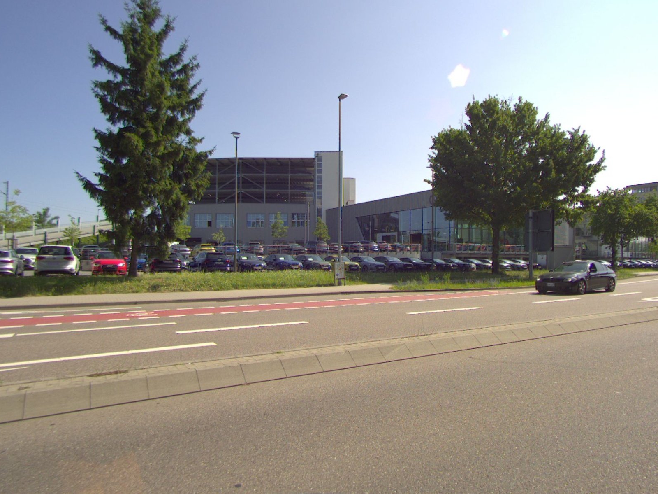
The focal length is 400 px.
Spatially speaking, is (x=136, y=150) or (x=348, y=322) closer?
(x=348, y=322)

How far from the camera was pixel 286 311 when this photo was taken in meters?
10.9

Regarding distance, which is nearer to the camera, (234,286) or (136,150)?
(136,150)

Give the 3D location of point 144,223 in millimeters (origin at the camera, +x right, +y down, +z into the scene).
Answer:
(-8556, -1052, 18512)

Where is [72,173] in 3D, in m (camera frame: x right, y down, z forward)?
(-11.67, -3.18, 18.13)

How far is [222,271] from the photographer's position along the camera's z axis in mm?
20997

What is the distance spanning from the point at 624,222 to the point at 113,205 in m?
48.0

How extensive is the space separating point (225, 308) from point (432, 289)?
11.7 meters

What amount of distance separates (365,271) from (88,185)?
16840mm

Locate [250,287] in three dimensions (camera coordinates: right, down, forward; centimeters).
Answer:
(-368, 182, 1878)

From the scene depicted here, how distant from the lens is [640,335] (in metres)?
7.61

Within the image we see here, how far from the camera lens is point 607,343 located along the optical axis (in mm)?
6962

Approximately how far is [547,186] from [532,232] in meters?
3.41

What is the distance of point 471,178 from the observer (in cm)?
2888

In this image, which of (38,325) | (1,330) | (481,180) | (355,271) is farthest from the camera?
(481,180)

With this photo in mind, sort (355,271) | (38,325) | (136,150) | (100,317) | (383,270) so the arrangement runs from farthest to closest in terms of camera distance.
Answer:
1. (383,270)
2. (355,271)
3. (136,150)
4. (100,317)
5. (38,325)

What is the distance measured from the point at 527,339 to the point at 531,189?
2651 cm

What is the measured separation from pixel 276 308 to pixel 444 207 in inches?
1022

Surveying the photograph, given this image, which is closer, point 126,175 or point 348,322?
point 348,322

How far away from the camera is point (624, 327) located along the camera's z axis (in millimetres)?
8261

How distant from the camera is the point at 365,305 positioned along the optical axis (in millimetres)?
12493

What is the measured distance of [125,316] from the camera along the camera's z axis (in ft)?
32.6

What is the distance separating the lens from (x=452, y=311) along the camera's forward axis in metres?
10.7
